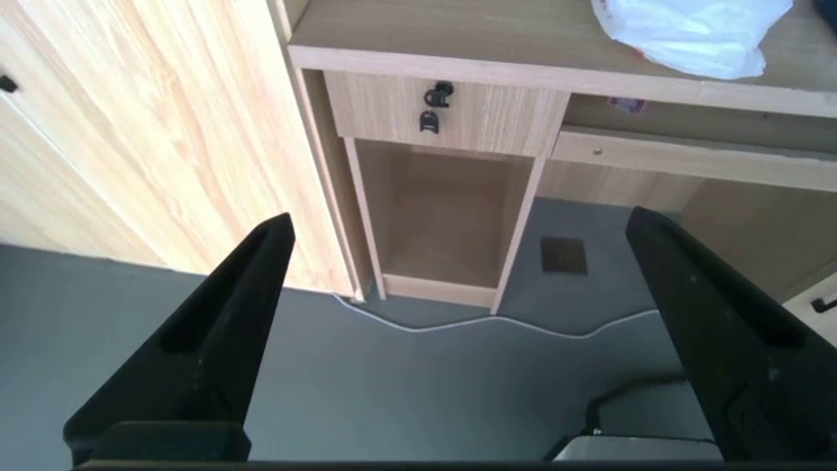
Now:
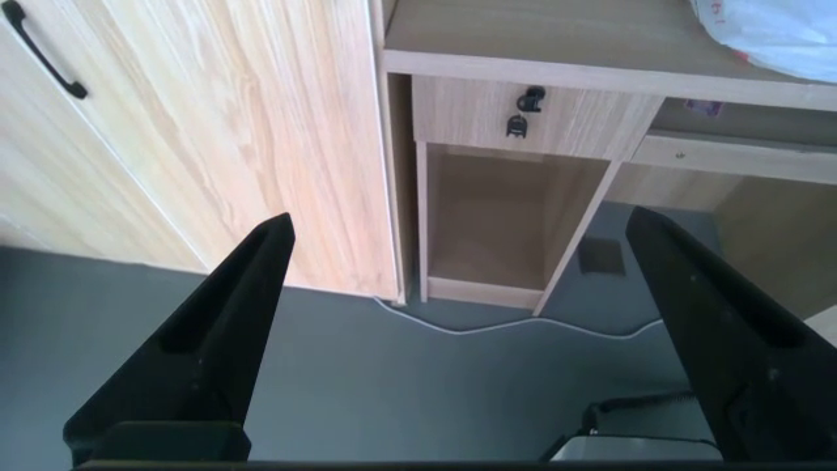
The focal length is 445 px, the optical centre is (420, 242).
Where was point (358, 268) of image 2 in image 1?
[310, 264]
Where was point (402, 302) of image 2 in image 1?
[360, 299]
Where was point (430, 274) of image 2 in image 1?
[385, 271]
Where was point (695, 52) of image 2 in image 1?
[595, 48]
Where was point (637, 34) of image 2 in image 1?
[542, 30]
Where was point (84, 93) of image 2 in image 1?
[14, 87]
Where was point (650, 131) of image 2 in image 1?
[564, 127]
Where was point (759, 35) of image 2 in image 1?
[644, 32]
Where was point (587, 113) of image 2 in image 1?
[499, 108]
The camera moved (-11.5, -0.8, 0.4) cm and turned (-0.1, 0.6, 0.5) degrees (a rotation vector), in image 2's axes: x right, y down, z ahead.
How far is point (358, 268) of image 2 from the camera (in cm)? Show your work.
In image 1: (310, 264)
Lens distortion: small
Without the rotation = (310, 264) rotated by (0.1, -0.6, -0.5) degrees = (305, 264)
Parallax in x = 305 - 358 = -53 px
Pixels from centre = 305 - 420 = -115 px
Depth = (focal length * move right - pixels from centre * move ahead) / parallax = (445 * (-11.5) - (-115) * 0.4) / (-53) = (-5117.5 - (-46)) / (-53) = -5071.5 / (-53) = 95.7 cm
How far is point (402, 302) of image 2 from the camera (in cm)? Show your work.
In image 1: (360, 299)
Lens distortion: small
Without the rotation = (360, 299) rotated by (0.1, -0.6, -0.5) degrees = (356, 299)
Parallax in x = 356 - 402 = -46 px
Pixels from centre = 356 - 420 = -64 px
Depth = (focal length * move right - pixels from centre * move ahead) / parallax = (445 * (-11.5) - (-64) * 0.4) / (-46) = (-5117.5 - (-25.6)) / (-46) = -5091.9 / (-46) = 110.7 cm
